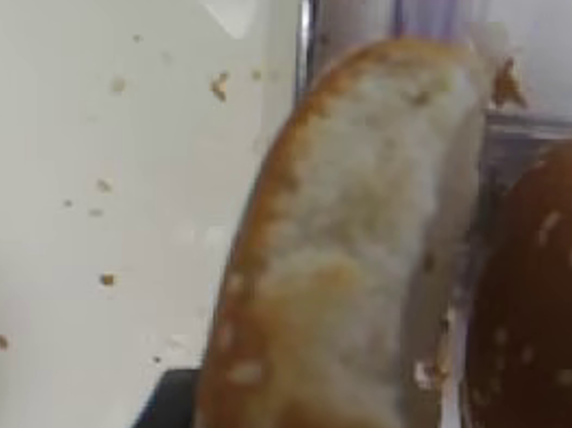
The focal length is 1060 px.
> Please verify whether the lens is less than 5 inches from the spot at pixel (392,3). (Y/N)
N
> Please verify whether the lens is less than 10 inches from the spot at pixel (553,59). (Y/N)
Y
> Please verify whether the lens is less than 20 inches from the spot at pixel (55,344). (Y/N)
Y
> Please verify whether the lens is less than 14 inches from the spot at pixel (438,16). (Y/N)
Y
> Please verify whether the lens is less than 3 inches from the spot at pixel (107,72). (Y/N)
N
> Please verify whether the lens is less than 4 inches from the spot at pixel (70,274). (Y/N)
N
> Estimate depth: the spot at pixel (129,413). Use a full sentence.
Along the camera's viewing axis, the spot at pixel (129,413) is 9.2 inches out.
